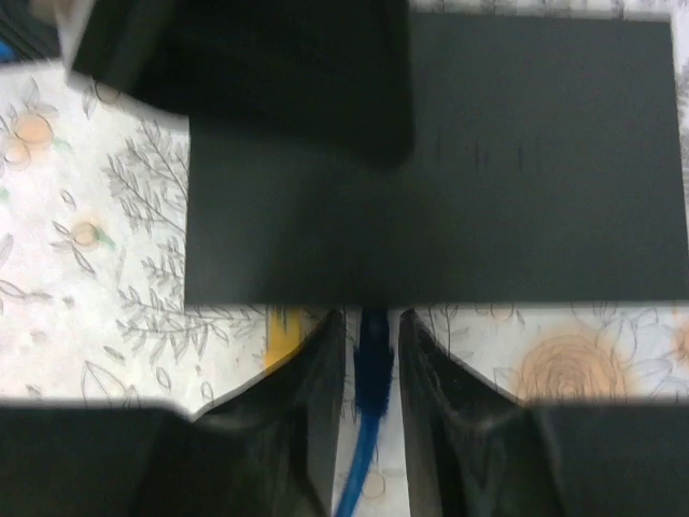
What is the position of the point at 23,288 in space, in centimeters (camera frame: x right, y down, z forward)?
(-11.0, 1.0, 16.5)

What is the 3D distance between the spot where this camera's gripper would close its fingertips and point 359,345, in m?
0.02

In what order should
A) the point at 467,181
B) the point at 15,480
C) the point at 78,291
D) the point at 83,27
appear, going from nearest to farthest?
the point at 15,480 → the point at 83,27 → the point at 467,181 → the point at 78,291

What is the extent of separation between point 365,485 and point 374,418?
0.92 inches

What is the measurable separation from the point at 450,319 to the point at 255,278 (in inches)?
2.77

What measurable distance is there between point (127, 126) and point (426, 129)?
0.11m

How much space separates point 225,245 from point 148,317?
47mm

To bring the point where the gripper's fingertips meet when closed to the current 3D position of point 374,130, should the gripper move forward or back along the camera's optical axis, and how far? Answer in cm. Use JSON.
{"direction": "back", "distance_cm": 2.6}

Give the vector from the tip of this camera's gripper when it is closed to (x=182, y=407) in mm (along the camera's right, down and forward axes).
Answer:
(-63, 31, 12)

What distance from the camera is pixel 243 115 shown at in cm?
10.9

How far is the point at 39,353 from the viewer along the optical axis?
0.535 feet

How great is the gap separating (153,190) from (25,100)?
0.06 m

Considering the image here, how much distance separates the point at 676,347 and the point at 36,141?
0.800 ft

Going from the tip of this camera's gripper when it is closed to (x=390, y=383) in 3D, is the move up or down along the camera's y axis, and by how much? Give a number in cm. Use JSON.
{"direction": "down", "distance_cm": 2.3}

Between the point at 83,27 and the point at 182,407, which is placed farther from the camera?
the point at 182,407

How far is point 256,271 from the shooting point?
0.14 meters

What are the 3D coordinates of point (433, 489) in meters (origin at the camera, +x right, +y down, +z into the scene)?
(0.012, 0.032, 0.062)

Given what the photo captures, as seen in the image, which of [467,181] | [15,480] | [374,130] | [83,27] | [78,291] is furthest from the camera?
[78,291]

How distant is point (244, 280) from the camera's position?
14.1cm

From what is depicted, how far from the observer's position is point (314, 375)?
92 mm

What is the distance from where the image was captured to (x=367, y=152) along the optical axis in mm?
131

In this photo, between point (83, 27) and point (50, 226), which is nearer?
point (83, 27)

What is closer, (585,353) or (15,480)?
(15,480)

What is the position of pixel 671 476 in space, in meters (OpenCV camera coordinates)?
(0.022, 0.015, 0.030)

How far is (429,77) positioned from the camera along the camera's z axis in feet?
0.48

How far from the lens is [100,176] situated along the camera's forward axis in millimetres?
170

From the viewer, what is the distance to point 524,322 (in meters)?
0.16
